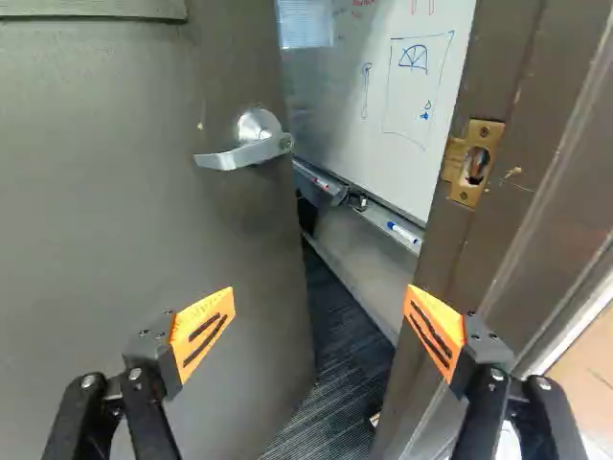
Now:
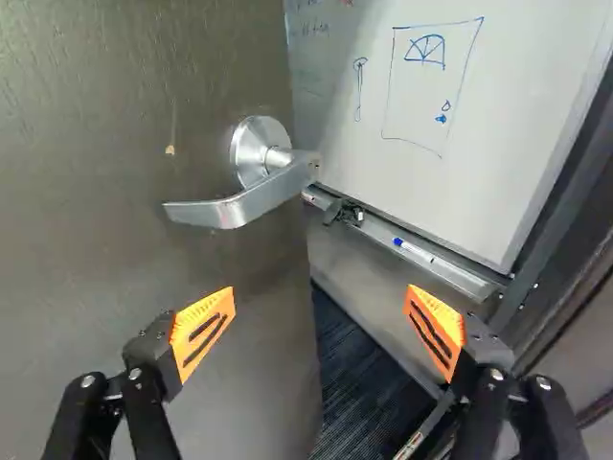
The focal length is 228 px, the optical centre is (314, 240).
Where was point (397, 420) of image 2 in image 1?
[382, 393]
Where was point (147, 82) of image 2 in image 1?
[190, 87]
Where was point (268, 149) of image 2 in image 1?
[261, 130]
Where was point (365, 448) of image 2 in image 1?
[349, 409]
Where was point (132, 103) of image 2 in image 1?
[182, 98]
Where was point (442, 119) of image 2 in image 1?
[425, 116]
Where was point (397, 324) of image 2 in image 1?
[394, 309]
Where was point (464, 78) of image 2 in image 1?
[440, 81]
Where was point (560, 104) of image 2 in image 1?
hidden
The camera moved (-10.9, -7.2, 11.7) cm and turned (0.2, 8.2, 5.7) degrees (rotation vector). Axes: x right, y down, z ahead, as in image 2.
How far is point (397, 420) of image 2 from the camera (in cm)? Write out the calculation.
Match in image 1: (382, 393)
Lens distortion: small
Corrected for the turn = (382, 393) rotated by (-0.2, -8.2, -5.7) degrees = (362, 383)
Shift in y = 383 - 420 = -37 px
Pixels from centre = 383 - 240 = 143 px
Depth = (focal length × move down - pixels from centre × move ahead) / shift = (228 × (-7.2) - 143 × 11.7) / (-37) = (-1641.6 - 1673.1) / (-37) = -3314.7 / (-37) = 89.6 cm
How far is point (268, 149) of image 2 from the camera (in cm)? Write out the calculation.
Match in image 1: (261, 130)
Lens distortion: small
Corrected for the turn = (261, 130) rotated by (-0.2, -8.2, -5.7) degrees = (214, 133)
Shift in x = 214 - 268 = -54 px
Pixels from centre = 214 - 314 = -100 px
Depth = (focal length × move right - pixels from centre × move ahead) / shift = (228 × (-10.9) - (-100) × 11.7) / (-54) = (-2485.2 - (-1170)) / (-54) = -1315.2 / (-54) = 24.4 cm
